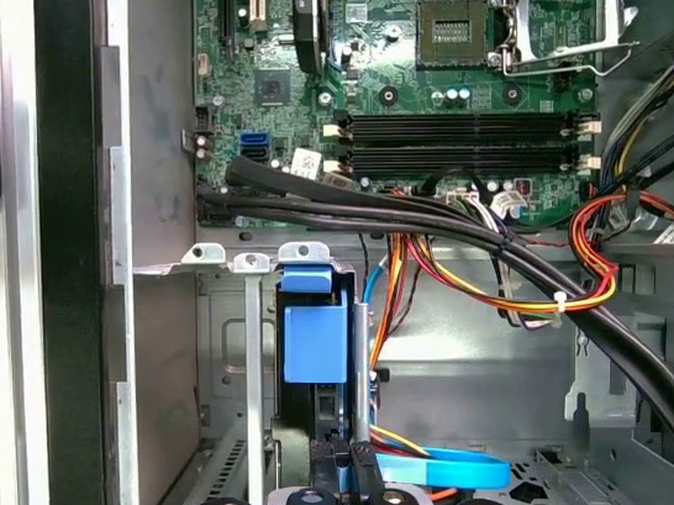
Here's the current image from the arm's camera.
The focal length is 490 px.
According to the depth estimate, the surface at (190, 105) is 30.0 cm from the camera.
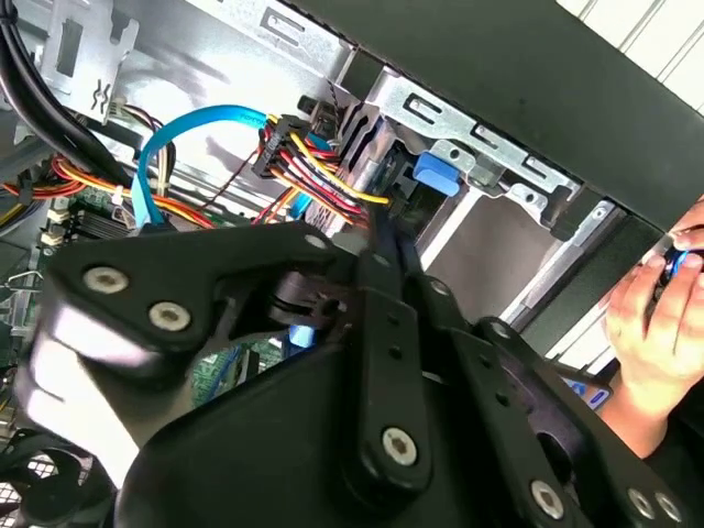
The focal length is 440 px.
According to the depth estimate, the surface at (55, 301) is 6.5 cm from the camera.
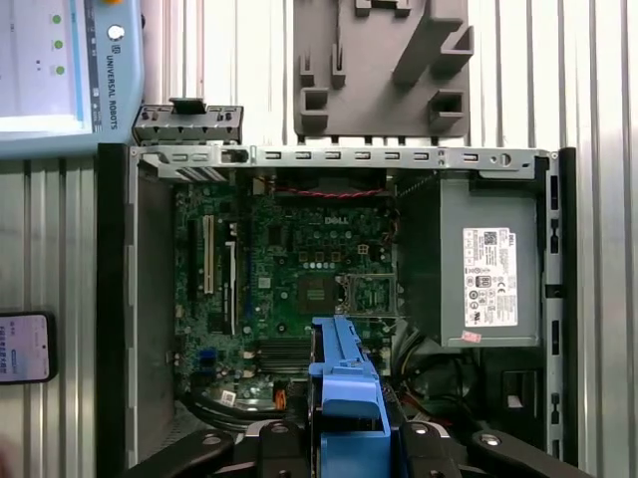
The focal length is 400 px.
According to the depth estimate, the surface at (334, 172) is 30.0 cm from the camera.
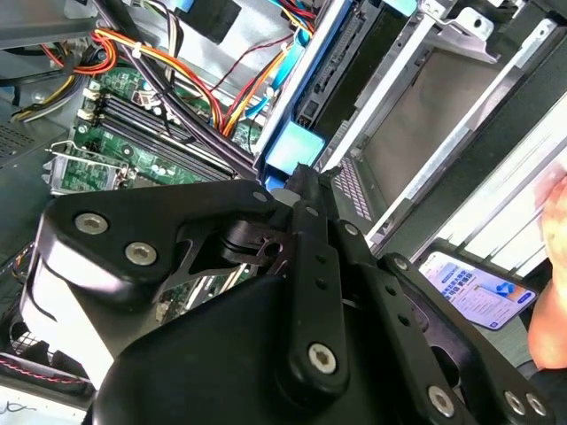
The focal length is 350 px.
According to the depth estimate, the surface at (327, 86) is 17.2 cm from the camera.
